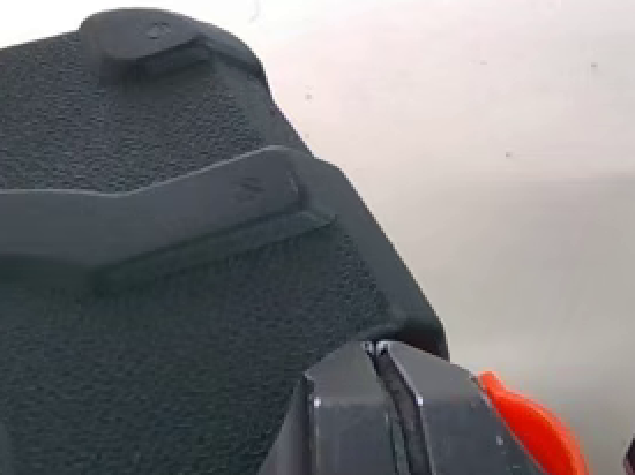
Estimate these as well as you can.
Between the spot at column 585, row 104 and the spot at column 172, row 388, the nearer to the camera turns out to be the spot at column 172, row 388.
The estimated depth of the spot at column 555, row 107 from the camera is 241 millimetres.
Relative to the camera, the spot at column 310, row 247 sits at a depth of 118 millimetres.
